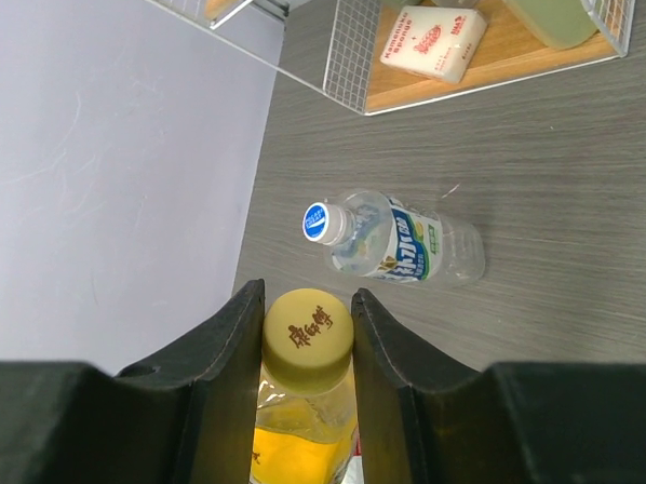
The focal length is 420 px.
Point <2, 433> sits 3 centimetres from the camera.
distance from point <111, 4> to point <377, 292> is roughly 61 centimetres
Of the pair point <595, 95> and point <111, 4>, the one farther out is point <111, 4>.
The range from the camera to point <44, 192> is 64 centimetres.
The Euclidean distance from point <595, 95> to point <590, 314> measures 19 centimetres.
